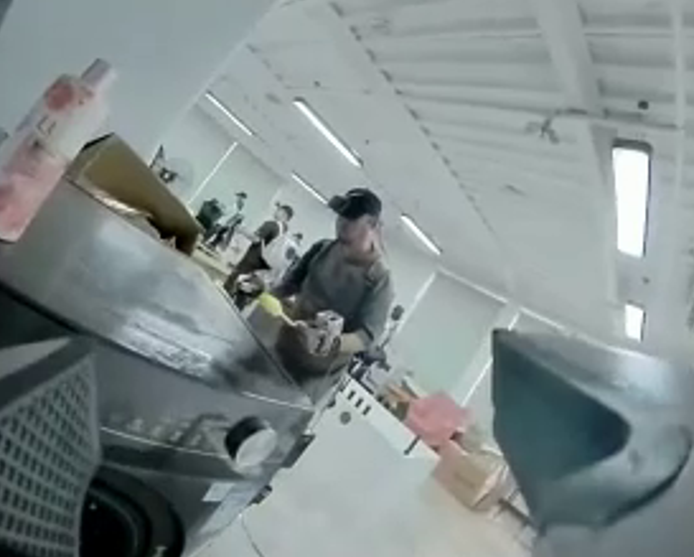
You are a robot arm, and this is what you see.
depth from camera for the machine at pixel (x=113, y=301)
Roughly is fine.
About 41 cm
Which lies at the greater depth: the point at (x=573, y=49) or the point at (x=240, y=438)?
The point at (x=573, y=49)
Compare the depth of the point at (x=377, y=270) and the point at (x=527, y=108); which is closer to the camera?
The point at (x=377, y=270)
